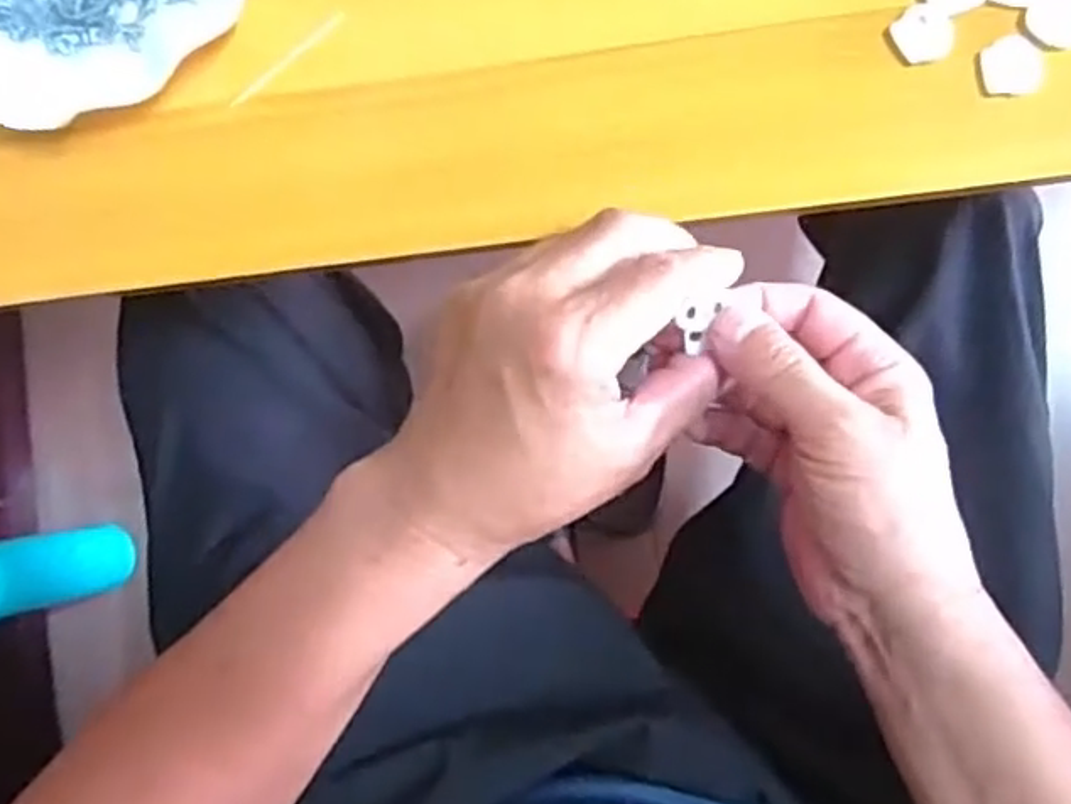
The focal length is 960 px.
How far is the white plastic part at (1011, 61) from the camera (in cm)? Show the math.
Opposite edges: (977, 64), (1045, 64)
Real size ≈ 2.6 cm
Size in the image = 1045 − 977 = 68 px
Distance from the camera = focal length × real size ÷ size in the image = 960 × 2.6 ÷ 68 = 36.7 cm
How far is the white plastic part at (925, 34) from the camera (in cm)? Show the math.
Opposite edges: (887, 34), (955, 34)
Real size ≈ 2.7 cm
Size in the image = 955 − 887 = 68 px
Distance from the camera = focal length × real size ÷ size in the image = 960 × 2.7 ÷ 68 = 38.1 cm
